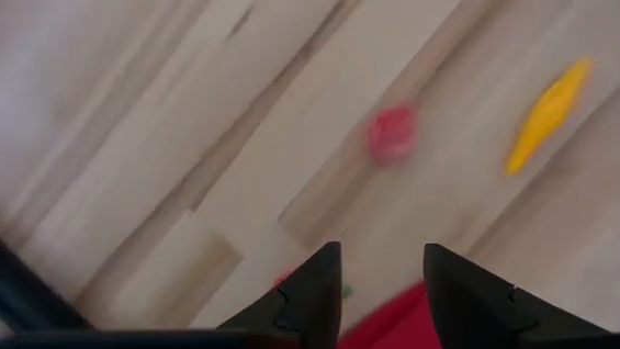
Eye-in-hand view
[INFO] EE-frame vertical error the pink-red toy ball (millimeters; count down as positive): -25
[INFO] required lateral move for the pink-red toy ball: right
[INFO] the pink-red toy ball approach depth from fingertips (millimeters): 93
